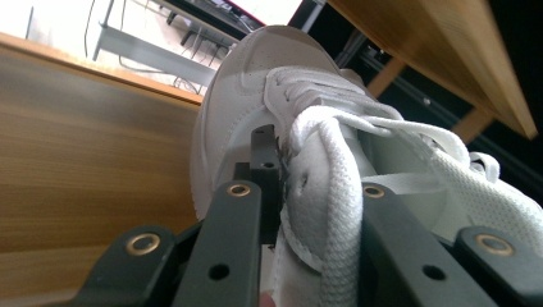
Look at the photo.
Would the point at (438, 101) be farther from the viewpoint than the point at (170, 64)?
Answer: no
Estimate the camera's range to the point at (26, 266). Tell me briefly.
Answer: It's 0.271 m away.
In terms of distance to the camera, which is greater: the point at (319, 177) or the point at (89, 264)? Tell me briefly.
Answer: The point at (89, 264) is the farther one.
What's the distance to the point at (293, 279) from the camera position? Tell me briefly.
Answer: Depth: 0.079 m.
